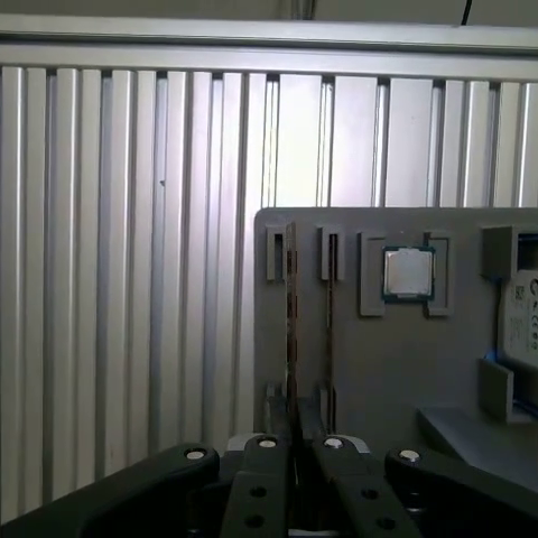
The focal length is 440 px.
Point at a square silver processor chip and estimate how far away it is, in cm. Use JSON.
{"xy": [408, 266], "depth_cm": 29.9}
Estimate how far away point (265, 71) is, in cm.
31.2
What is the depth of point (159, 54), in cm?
31.2
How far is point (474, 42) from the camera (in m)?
0.307
